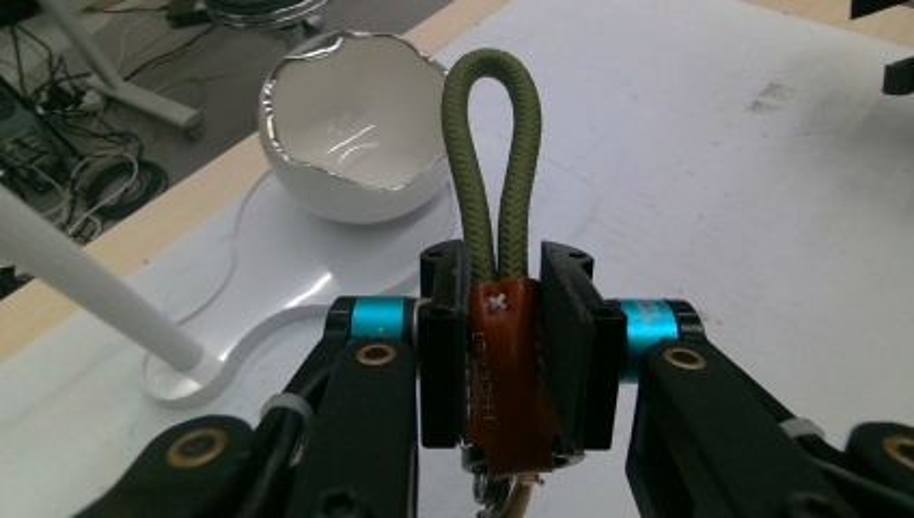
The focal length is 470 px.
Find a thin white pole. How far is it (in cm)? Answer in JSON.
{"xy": [87, 288], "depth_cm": 22.1}
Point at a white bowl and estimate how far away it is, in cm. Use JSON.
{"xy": [356, 141], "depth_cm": 35.6}
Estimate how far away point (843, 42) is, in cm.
44.6
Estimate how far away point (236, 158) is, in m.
0.446
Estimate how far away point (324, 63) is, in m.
0.310
